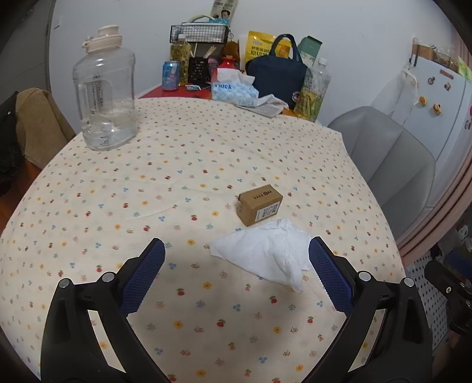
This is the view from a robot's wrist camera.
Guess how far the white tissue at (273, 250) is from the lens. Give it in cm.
17.5 cm
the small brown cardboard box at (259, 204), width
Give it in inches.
1.4 in
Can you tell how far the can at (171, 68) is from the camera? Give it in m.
0.500 m
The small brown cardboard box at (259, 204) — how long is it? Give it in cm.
5.5 cm
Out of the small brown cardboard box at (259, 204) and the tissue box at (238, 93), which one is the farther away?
The tissue box
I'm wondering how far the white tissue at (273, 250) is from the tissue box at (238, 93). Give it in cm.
45.6 cm
